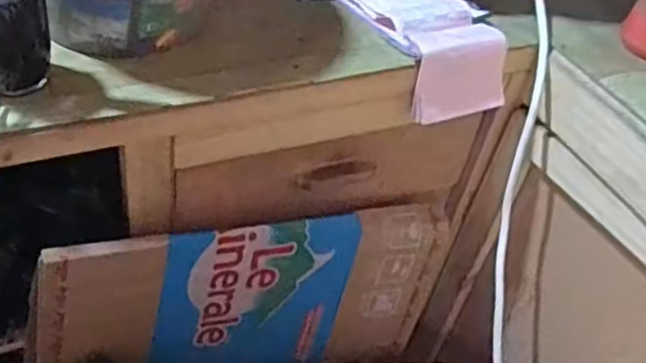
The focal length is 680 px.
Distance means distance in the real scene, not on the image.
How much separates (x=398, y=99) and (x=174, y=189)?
10.74 inches

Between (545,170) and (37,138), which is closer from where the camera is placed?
(37,138)

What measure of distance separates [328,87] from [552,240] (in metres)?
0.373

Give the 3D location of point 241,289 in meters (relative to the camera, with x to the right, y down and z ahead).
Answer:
(-0.104, 0.130, 0.826)

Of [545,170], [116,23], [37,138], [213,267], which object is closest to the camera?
[37,138]

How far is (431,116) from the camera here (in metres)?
0.814

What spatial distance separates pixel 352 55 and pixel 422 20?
0.302 feet

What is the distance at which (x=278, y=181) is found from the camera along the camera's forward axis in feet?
2.674

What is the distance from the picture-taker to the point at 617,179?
2.610 feet

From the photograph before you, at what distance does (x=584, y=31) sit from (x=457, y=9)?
178mm

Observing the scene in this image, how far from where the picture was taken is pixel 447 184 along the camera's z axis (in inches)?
39.04

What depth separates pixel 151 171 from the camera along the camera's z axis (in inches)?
28.05

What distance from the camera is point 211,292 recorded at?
80.7cm

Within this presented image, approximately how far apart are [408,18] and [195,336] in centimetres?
45.8

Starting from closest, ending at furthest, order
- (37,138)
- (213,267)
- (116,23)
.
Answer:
(37,138)
(116,23)
(213,267)

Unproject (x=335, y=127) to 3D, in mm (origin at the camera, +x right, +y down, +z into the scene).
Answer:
(9, -62, 778)

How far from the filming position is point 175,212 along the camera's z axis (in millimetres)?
794

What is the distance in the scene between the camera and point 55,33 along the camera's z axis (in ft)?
2.249

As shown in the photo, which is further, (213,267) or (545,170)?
(545,170)

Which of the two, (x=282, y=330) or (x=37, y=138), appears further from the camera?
(x=282, y=330)

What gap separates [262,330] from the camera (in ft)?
2.920

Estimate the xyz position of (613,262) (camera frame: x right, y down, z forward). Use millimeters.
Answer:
(319, 89, 844)

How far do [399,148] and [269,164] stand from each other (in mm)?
214
